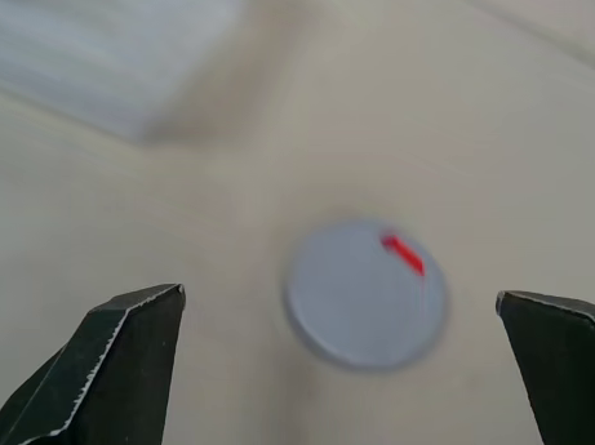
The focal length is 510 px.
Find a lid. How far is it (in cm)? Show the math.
Location: (365, 294)
Edge pixels: (284, 294), (445, 294)
Size in the image = 445 - 284 = 161 px
Actual size ≈ 5.7 cm
Depth = focal length × actual size / size in the image = 510 × 5.7 / 161 = 18.1 cm
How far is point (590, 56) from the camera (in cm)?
26.8
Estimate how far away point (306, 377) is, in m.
0.160
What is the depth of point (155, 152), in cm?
19.6
